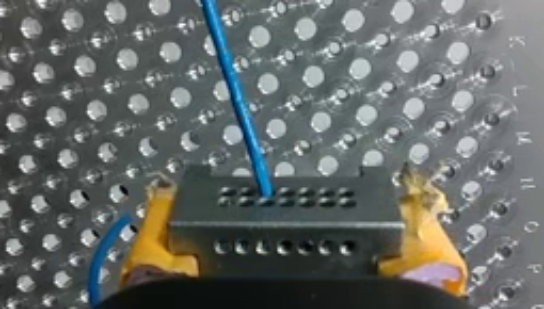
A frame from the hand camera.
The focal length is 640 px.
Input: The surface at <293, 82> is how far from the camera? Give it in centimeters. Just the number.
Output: 31.2
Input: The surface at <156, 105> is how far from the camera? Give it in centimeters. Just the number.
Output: 32.4
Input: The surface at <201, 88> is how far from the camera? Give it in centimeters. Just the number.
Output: 32.0
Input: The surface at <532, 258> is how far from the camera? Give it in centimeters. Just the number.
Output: 31.5
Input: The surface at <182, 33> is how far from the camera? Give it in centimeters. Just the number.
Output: 31.4
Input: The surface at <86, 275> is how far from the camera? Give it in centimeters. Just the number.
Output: 33.8
